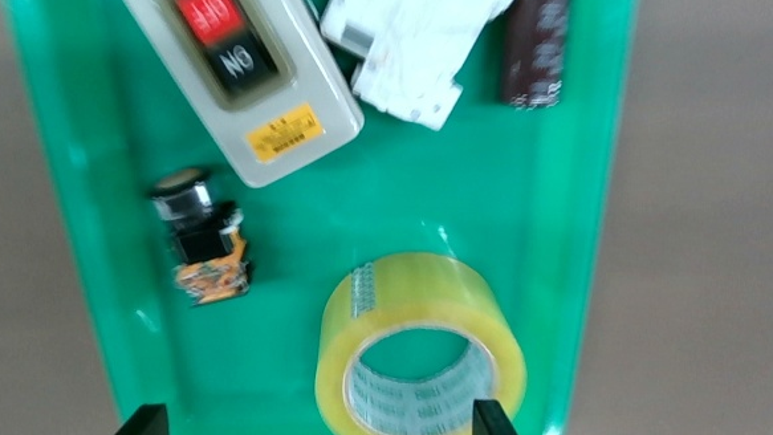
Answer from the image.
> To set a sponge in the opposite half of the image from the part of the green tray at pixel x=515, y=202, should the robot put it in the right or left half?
Left.
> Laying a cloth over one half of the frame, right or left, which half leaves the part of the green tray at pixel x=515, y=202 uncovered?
Left.
